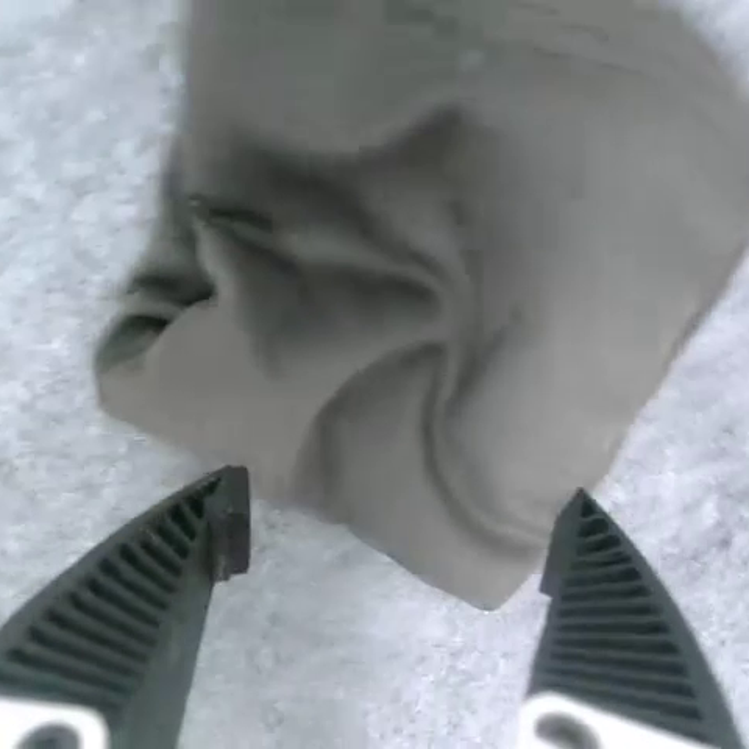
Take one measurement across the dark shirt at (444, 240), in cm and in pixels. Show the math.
Actual size: about 15.7 cm
Edges: (182, 102), (672, 360)
Size in the image = sqrt((672 - 182)^2 + (360 - 102)^2) = 554 px
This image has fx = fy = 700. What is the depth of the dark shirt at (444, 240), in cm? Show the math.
Distance = focal length * actual size / size in the image = 700 * 15.7 / 554 = 19.8 cm
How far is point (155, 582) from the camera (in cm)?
10.0
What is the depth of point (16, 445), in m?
0.22
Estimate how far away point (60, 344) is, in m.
0.21
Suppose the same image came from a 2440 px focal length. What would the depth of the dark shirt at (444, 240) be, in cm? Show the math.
Distance = focal length * actual size / size in the image = 2440 * 15.7 / 554 = 69.1 cm
